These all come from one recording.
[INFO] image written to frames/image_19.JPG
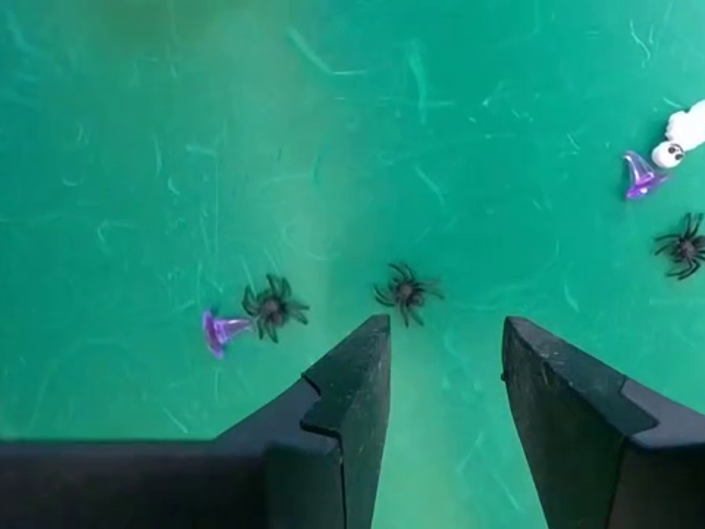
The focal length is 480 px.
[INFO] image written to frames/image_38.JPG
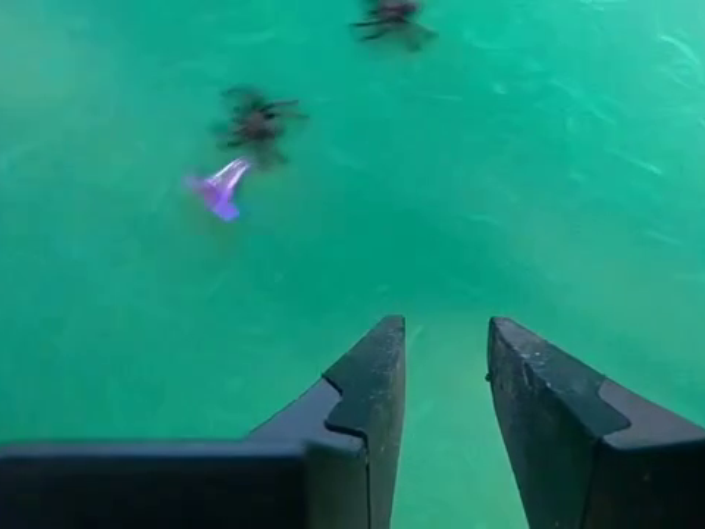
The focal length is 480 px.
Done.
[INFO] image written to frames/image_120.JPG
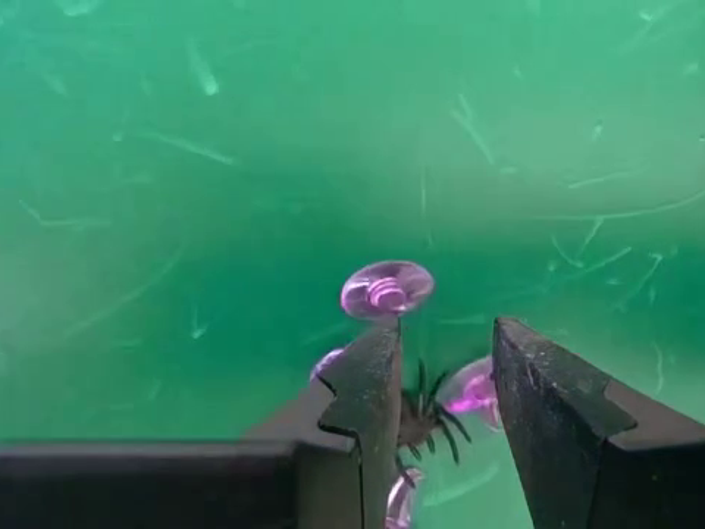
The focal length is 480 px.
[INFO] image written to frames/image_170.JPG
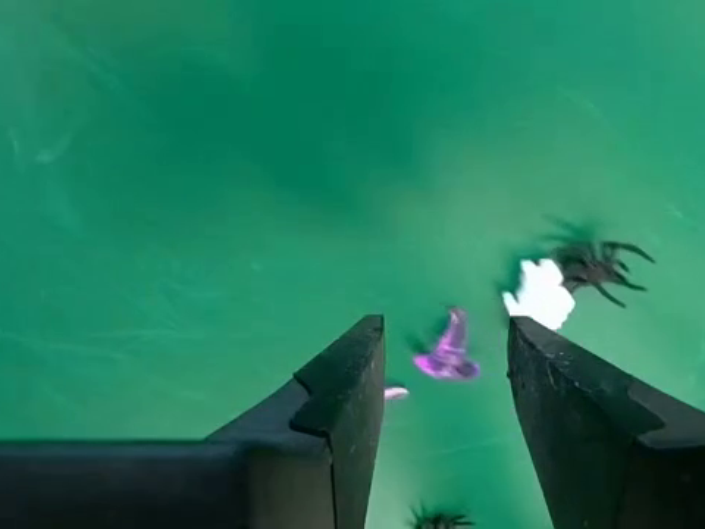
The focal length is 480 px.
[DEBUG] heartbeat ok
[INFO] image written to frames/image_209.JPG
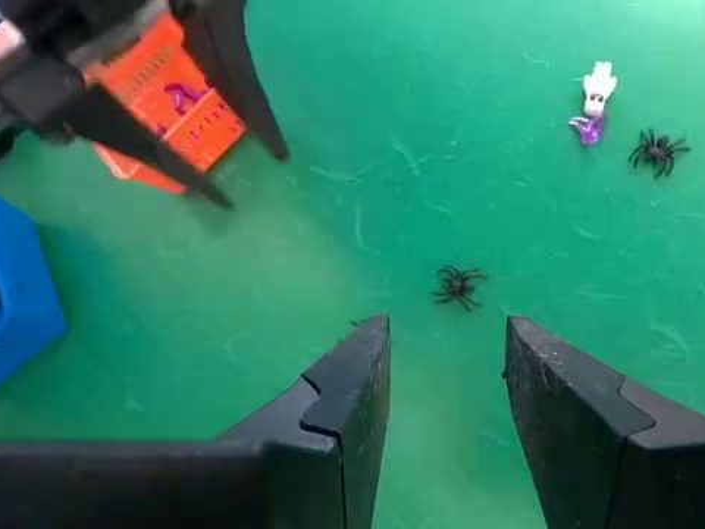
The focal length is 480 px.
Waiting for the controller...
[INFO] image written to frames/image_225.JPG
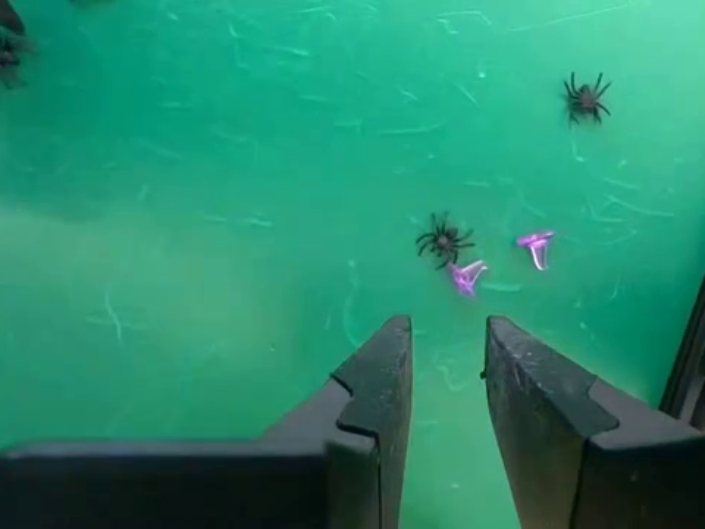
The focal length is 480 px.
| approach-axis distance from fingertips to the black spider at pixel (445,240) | 17.0 centimeters. |
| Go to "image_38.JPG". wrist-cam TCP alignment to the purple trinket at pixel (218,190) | Left by 8.6 centimeters, up by 1.7 centimeters. |
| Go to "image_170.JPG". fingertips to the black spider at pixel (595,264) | 7.6 centimeters. |
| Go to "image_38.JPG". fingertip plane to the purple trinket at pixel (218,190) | 8.8 centimeters. |
